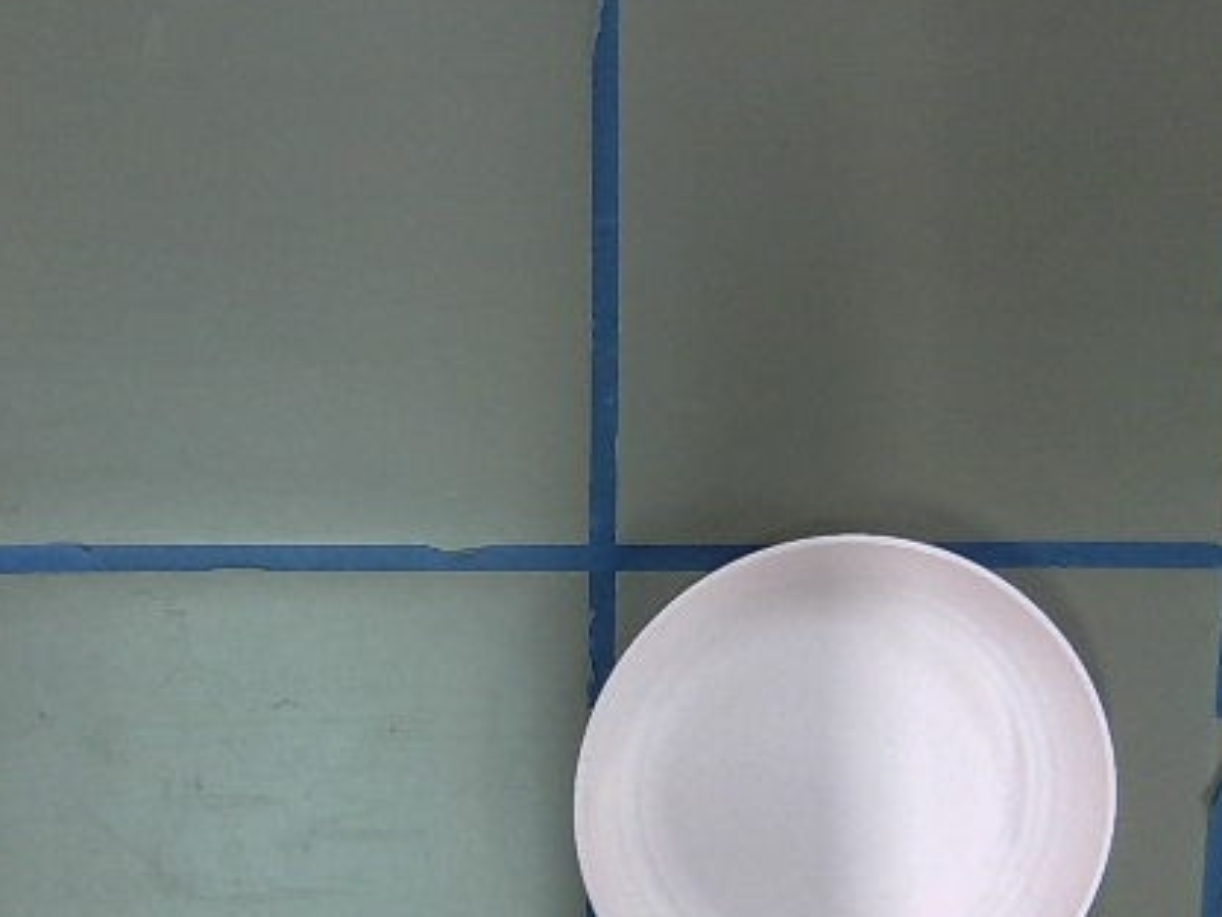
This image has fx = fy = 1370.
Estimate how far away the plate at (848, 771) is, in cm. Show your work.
Physical span ≈ 19.7 cm
Edges: (575, 801), (1115, 801)
Span in pixels = 1115 - 575 = 540 px
Depth = focal length × physical span / span in pixels = 1370 × 19.7 / 540 = 50.0 cm
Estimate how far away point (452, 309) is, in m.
0.497
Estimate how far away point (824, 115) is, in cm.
49.2
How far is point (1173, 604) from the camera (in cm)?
51.9
